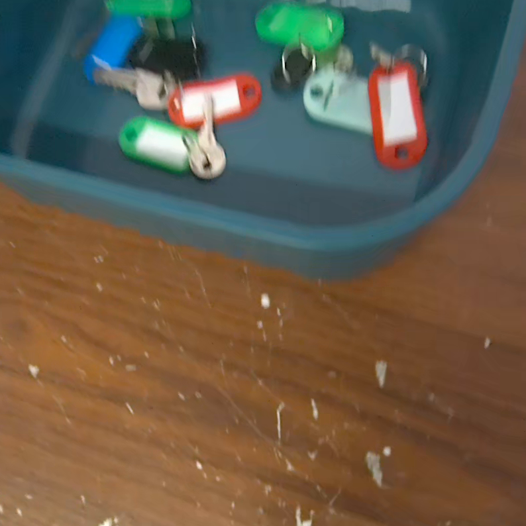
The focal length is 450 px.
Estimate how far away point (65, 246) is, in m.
0.25
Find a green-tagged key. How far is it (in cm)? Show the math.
Location: (290, 24)
Endpoints: (256, 17), (342, 34)
Size in pixels = √((342 − 256)² + (34 − 17)²) = 88 px
Real size ≈ 4.8 cm
Depth = focal length × real size ÷ size in pixels = 450 × 4.8 ÷ 88 = 24.5 cm
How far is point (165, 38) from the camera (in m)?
0.26
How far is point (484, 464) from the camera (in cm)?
17.5
